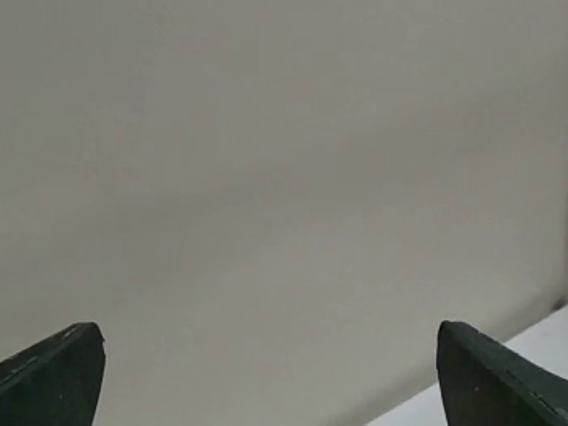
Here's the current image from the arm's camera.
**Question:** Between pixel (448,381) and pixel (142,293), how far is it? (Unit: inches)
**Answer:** I get 15.1 inches.

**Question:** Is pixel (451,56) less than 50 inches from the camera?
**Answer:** Yes

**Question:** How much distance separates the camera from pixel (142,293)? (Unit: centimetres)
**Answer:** Estimated at 48.9 centimetres.

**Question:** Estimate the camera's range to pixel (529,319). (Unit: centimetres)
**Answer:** The camera is 81.1 centimetres from pixel (529,319).

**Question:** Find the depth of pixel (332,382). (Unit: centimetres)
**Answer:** 62.7 centimetres from the camera.

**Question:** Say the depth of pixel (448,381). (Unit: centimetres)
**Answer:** Maybe 13.5 centimetres.

